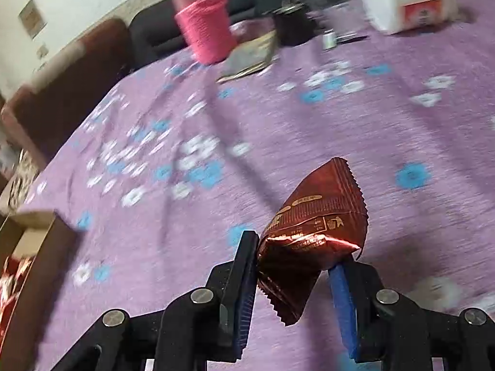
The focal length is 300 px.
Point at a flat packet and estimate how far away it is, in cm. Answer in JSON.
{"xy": [249, 61], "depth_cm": 40.1}
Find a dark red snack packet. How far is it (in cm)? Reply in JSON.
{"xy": [314, 230], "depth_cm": 9.4}
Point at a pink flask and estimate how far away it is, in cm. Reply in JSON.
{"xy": [201, 22], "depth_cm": 42.2}
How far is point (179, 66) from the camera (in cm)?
52.0
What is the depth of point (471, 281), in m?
0.127
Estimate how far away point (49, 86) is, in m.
1.047
